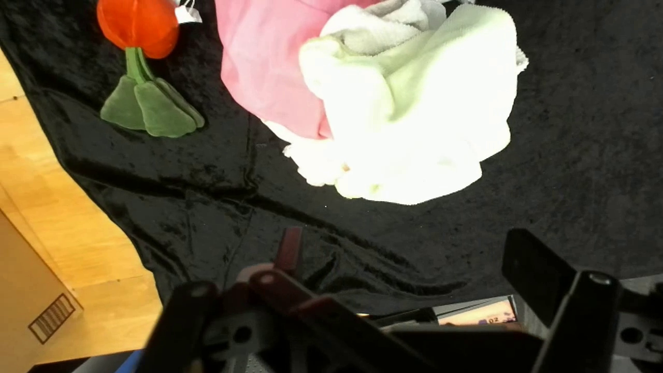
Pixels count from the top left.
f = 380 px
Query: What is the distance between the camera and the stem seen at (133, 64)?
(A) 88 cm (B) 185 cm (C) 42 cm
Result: C
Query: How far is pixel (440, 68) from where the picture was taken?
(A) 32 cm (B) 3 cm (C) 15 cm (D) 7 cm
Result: A
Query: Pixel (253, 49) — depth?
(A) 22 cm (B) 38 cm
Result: B
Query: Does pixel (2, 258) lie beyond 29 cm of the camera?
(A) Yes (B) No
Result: A
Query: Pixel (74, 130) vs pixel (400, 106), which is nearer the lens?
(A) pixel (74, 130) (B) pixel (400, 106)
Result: B
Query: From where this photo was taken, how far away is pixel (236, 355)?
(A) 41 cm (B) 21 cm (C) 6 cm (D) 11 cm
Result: D
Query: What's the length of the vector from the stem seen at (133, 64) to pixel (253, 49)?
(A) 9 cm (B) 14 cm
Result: B
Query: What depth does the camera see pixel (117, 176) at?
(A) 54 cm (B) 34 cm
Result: A
